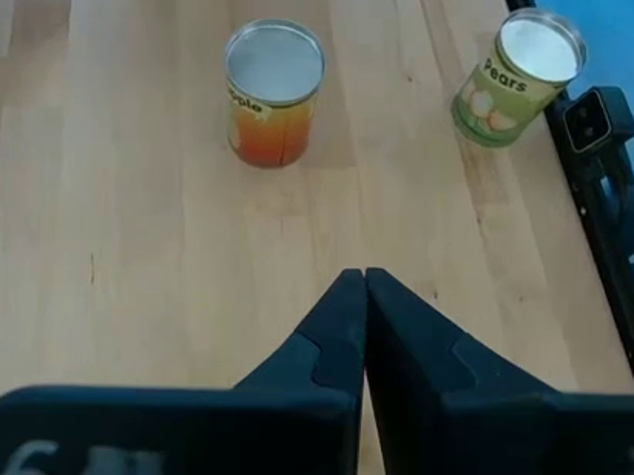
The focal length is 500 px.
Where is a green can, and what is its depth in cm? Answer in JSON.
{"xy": [532, 64], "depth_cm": 35.7}
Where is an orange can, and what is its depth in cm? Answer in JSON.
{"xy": [275, 59], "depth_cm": 33.4}
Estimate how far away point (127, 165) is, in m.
0.394
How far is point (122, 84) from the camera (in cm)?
42.1
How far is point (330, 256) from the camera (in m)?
0.386
